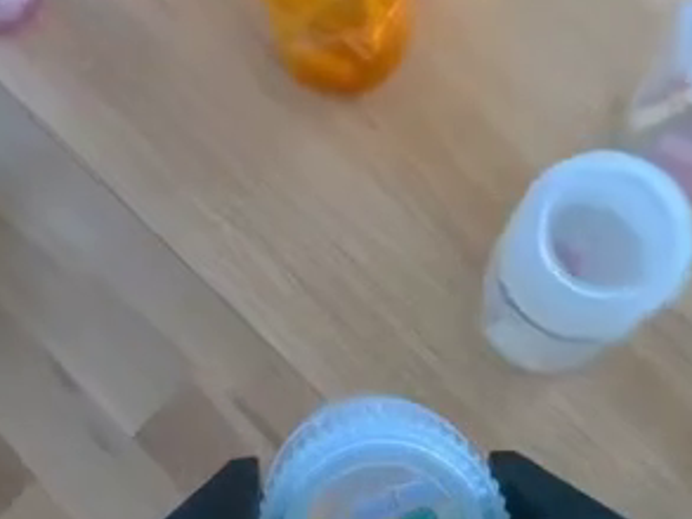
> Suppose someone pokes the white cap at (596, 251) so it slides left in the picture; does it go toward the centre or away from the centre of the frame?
Toward the centre
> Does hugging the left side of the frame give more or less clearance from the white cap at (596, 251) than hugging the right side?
More
